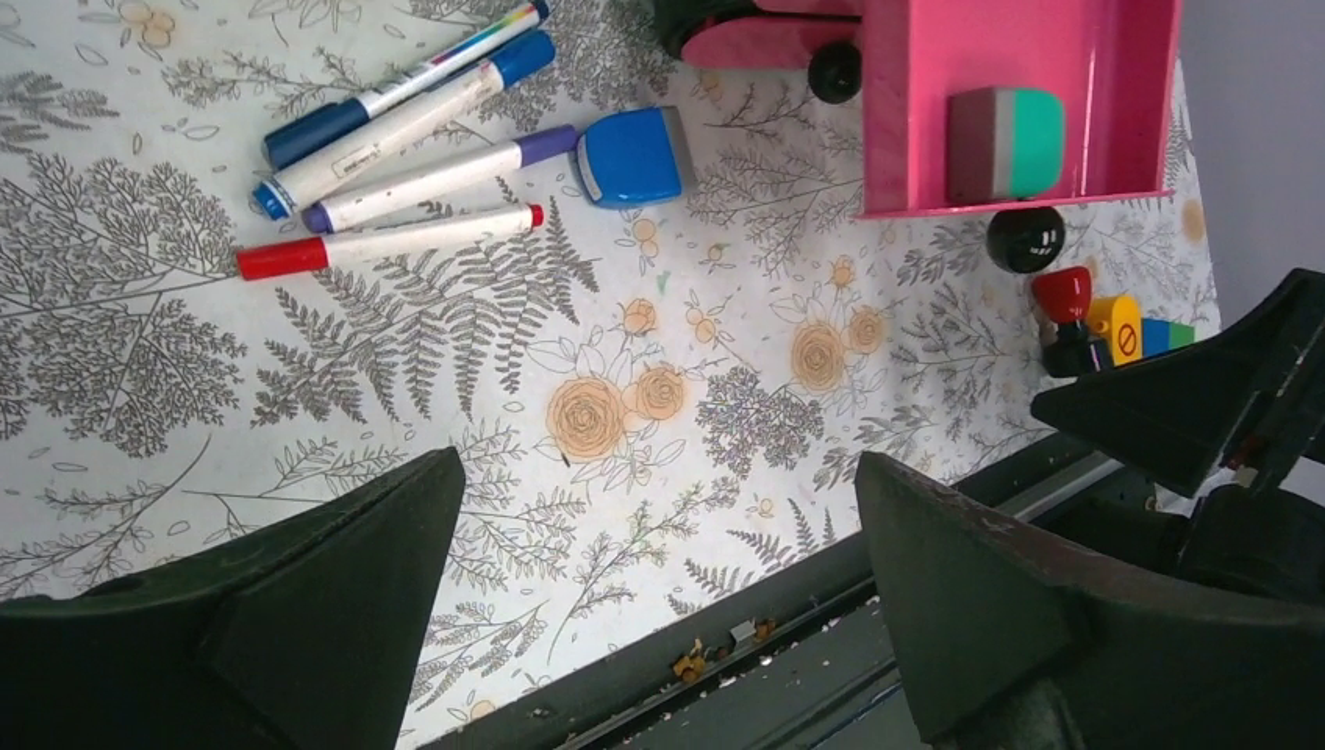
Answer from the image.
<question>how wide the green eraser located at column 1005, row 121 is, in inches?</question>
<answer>That'd be about 1.9 inches.</answer>
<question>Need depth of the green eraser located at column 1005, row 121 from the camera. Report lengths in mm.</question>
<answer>About 261 millimetres from the camera.</answer>
